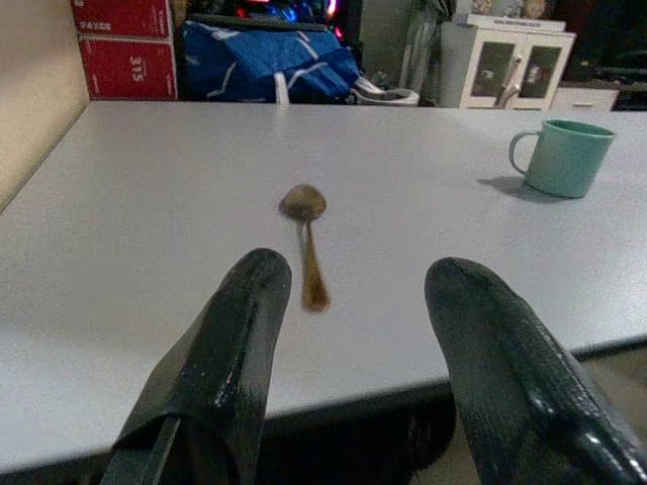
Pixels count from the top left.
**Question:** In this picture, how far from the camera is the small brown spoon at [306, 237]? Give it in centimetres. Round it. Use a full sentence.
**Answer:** The picture puts the small brown spoon at [306, 237] at a depth of 36 centimeters.

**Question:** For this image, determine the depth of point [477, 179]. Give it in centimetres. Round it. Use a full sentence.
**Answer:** In this image, the depth of point [477, 179] is roughly 53 centimeters.

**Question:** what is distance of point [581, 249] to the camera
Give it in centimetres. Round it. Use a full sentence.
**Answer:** Point [581, 249] is at a depth of 40 centimeters.

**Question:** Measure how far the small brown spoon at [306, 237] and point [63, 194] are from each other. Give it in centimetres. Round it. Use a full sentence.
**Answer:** The actual distance between the small brown spoon at [306, 237] and point [63, 194] is close to 25 centimeters.

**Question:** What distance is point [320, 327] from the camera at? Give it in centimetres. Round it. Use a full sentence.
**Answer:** The picture puts point [320, 327] at a depth of 27 centimeters.

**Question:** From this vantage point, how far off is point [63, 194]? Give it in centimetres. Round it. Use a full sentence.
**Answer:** From the viewpoint of this photo, point [63, 194] is 40 centimeters away.

